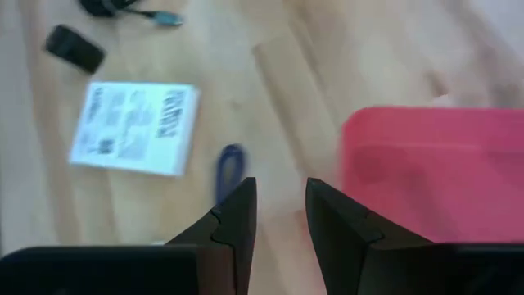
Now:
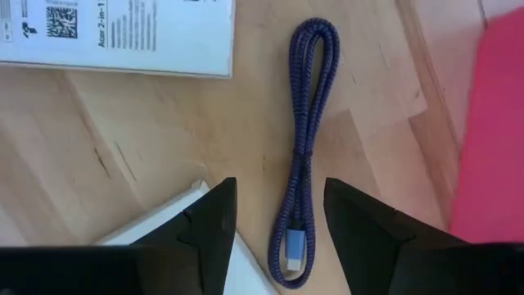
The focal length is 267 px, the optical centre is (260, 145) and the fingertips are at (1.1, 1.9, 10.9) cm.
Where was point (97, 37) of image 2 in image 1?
[117, 153]
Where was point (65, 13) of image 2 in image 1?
[108, 142]
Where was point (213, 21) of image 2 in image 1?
[168, 147]
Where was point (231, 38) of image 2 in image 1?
[178, 155]
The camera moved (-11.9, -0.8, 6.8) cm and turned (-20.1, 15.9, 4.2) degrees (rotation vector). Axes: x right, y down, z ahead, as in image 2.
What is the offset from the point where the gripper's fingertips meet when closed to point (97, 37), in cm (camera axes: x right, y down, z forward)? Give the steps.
Match in image 1: (117, 153)
Lens distortion: small
Corrected for the turn = (117, 153) rotated by (20.1, -15.9, -4.2) degrees = (-13, 63)
Disparity in x = -13 − 97 = -110 px
Pixels from centre = -13 − 260 = -273 px
Depth = (focal length × move right − pixels from centre × move ahead) ÷ disparity = (267 × (-11.9) − (-273) × 6.8) ÷ (-110) = (-3177.3 − (-1856.4)) ÷ (-110) = -1320.9 ÷ (-110) = 12.0 cm
Right of the camera = (x − centre x) × depth ÷ focal length = (97 − 260) × 12.0 ÷ 267 = -7.3 cm
Down from the camera = (y − centre y) × depth ÷ focal length = (37 − 145) × 12.0 ÷ 267 = -4.9 cm
Offset = (right, down, depth) − fingertips = (-7.3, -4.9, 12.0) − (1.1, 1.9, 10.9) = (-8.4, -6.8, 1.1) cm
Between the fingers? no
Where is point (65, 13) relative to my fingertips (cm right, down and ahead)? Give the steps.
Match in image 1: (108, 142)
Lens distortion: small
Corrected for the turn = (108, 142) rotated by (20.1, -15.9, -4.2) degrees = (-34, 49)
Disparity in x = -34 − 65 = -99 px
Pixels from centre = -34 − 260 = -294 px
Depth = (focal length × move right − pixels from centre × move ahead) ÷ disparity = (267 × (-11.9) − (-294) × 6.8) ÷ (-99) = (-3177.3 − (-1999.2)) ÷ (-99) = -1178.1 ÷ (-99) = 11.9 cm
Right of the camera ≈ -8.8 cm
Down from the camera ≈ -6.0 cm
Offset = (right, down, depth) − fingertips = (-8.8, -6.0, 11.9) − (1.1, 1.9, 10.9) = (-9.9, -7.9, 1.0) cm
Between the fingers? no
